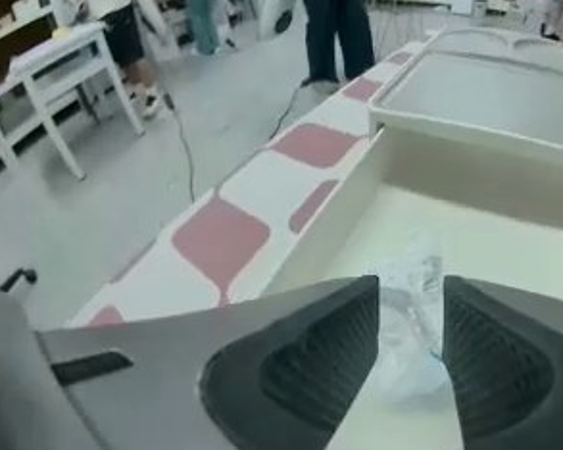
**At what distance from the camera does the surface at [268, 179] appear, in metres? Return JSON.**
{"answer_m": 0.314}

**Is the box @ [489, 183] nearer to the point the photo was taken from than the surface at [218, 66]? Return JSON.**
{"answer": true}

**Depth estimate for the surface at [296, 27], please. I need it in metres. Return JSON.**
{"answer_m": 3.412}

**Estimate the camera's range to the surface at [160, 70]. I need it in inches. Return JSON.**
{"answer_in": 126.3}

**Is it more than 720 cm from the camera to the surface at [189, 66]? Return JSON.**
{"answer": false}

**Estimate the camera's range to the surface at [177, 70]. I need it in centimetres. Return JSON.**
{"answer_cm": 308.3}

